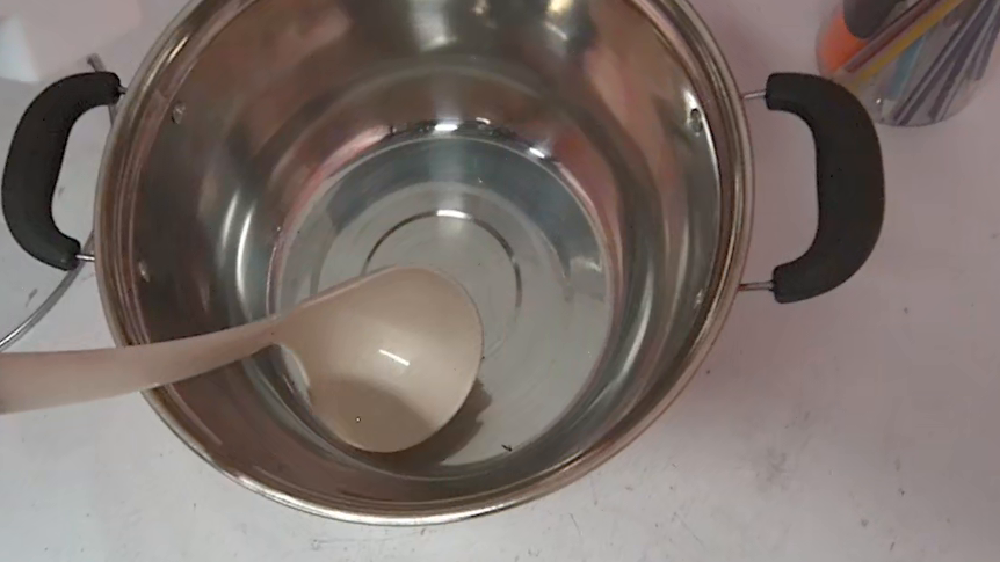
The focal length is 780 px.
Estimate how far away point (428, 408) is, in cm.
37.8
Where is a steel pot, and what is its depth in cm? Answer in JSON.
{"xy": [447, 92], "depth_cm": 43.1}
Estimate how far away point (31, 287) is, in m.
0.456
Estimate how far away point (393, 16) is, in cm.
40.0
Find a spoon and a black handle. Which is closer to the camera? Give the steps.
Spoon: pixel (385, 342), depth ≈ 37.2 cm
Black handle: pixel (849, 159), depth ≈ 28.5 cm
Depths: 28.5 < 37.2
Closer: black handle
